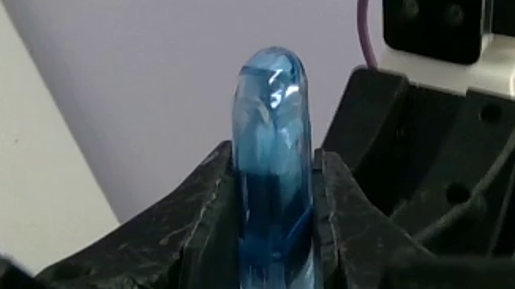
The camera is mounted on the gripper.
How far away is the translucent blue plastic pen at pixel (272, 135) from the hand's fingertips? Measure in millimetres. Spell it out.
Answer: thirty-four millimetres
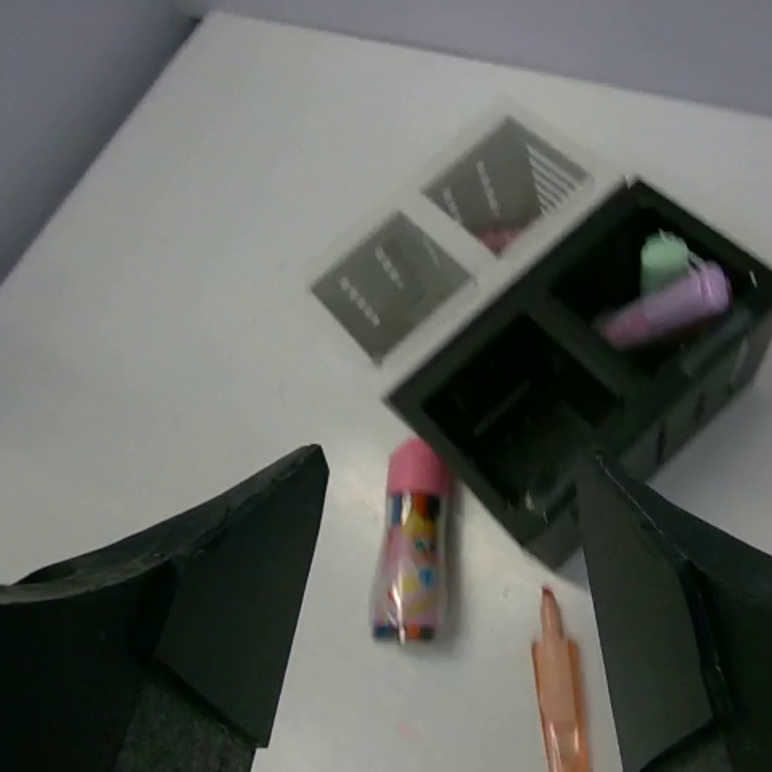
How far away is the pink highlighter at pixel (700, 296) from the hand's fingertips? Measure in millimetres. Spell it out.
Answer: two hundred seven millimetres
